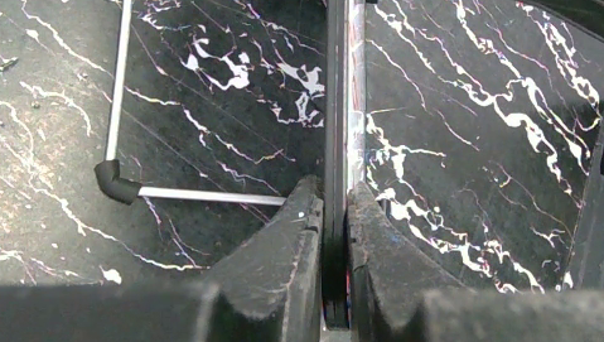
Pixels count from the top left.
Question: Please report the distance between the lens and point (317, 116).
Answer: 14.0 in

Question: Please report the distance between the lens and point (494, 86).
Answer: 17.9 in

Question: Please report the distance between the lens and point (71, 35).
Answer: 11.3 in

Question: Please report the distance between the lens and point (173, 230).
Answer: 11.6 in

Question: Please report the distance between the lens and point (86, 254).
Answer: 10.7 in

Question: Please report the distance between the lens and point (477, 235).
Answer: 16.1 in

Question: If you measured straight from point (317, 116) to point (136, 52) with a ruler, what would you get?
Answer: 4.6 in

